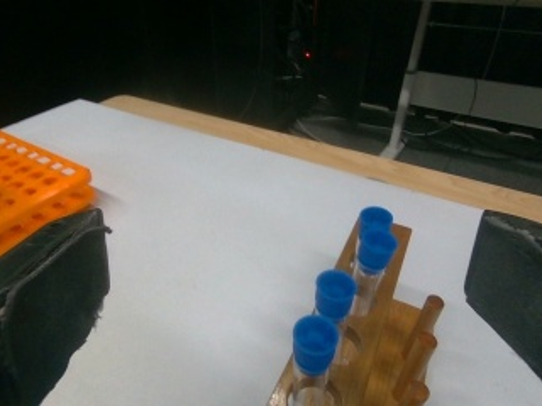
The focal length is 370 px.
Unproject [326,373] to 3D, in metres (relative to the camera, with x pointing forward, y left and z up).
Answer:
(0.137, -0.020, -0.063)

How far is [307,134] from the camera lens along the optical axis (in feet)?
6.470

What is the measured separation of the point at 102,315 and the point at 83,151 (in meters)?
0.301

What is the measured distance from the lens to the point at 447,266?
0.337 meters

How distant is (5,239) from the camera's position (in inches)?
12.49

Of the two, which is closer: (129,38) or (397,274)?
(397,274)

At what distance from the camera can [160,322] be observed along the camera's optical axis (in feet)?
0.918

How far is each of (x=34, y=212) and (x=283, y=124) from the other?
1.704m

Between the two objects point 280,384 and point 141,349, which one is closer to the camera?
point 280,384

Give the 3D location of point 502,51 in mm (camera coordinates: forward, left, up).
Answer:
(1636, -992, 653)

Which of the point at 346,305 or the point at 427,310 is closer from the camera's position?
the point at 346,305

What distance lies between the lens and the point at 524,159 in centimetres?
177.6

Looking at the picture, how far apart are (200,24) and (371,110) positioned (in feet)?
3.793

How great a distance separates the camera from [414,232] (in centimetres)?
37.3

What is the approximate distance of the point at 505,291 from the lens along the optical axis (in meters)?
0.079

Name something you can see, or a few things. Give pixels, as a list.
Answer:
- wooden rack [390, 339]

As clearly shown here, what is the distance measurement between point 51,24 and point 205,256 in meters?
1.237

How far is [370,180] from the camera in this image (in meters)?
0.452
